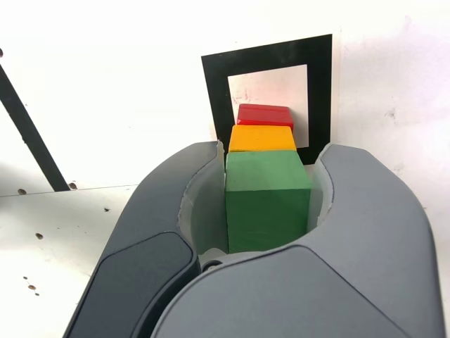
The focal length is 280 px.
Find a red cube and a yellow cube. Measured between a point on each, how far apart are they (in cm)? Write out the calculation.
Red cube: pixel (252, 114), depth ≈ 20.8 cm
Yellow cube: pixel (247, 137), depth ≈ 17.7 cm
Difference across the image ≈ 2.2 cm
Depth difference = 20.8 − 17.7 = 3.1 cm
Straight-line distance = √(difference across the image² + depth difference²) = √(2.2² + 3.1²) = 3.8 cm
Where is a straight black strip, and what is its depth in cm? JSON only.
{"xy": [10, 98], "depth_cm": 24.6}
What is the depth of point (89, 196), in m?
0.295
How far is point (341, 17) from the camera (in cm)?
19.0
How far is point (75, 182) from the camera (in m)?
0.288
